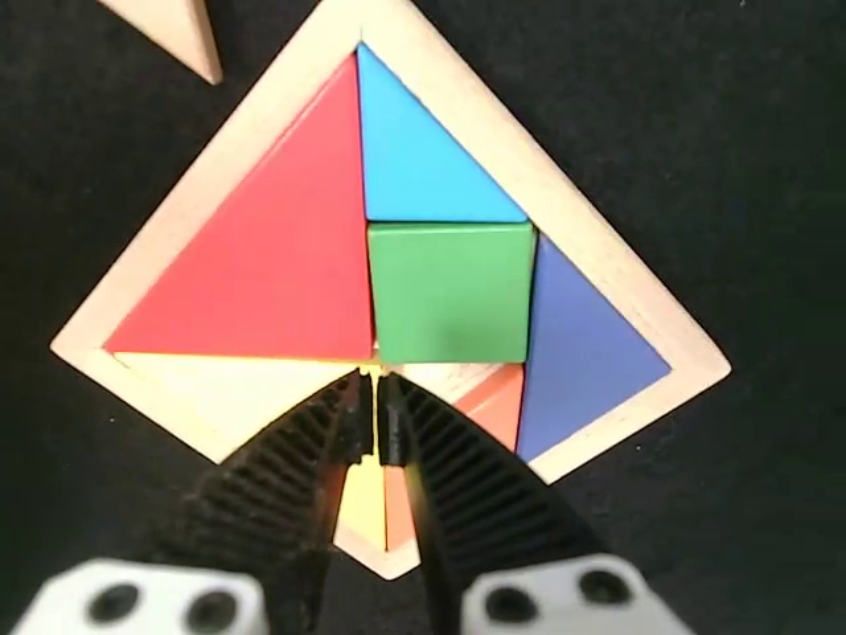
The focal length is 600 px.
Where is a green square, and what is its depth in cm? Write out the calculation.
Location: (451, 283)
Opposite edges: (373, 293), (529, 293)
Size in the image = 529 - 373 = 156 px
Real size: about 3.7 cm
Depth = focal length * real size / size in the image = 600 * 3.7 / 156 = 14.2 cm
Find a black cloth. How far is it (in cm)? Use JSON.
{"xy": [692, 113], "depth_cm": 12.6}
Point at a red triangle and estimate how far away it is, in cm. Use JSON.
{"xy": [269, 283], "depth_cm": 14.3}
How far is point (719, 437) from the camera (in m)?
0.168
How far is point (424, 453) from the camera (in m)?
0.105
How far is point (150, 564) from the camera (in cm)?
8.0
